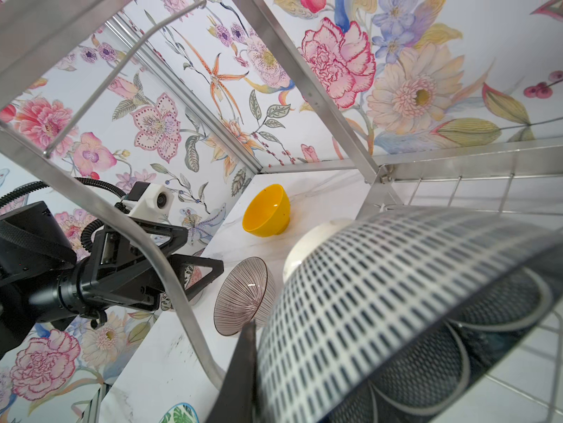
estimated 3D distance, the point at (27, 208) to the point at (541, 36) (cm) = 51.7
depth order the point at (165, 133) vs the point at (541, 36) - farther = point at (165, 133)
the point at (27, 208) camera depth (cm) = 21.7
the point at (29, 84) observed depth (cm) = 10.9
